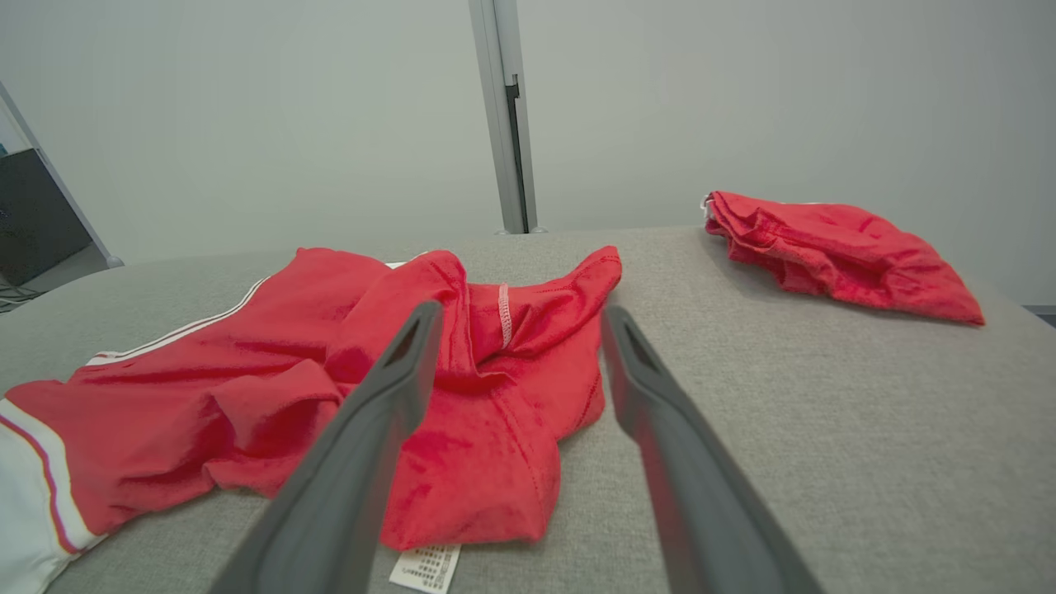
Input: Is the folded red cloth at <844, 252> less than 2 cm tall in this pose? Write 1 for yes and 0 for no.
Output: 0
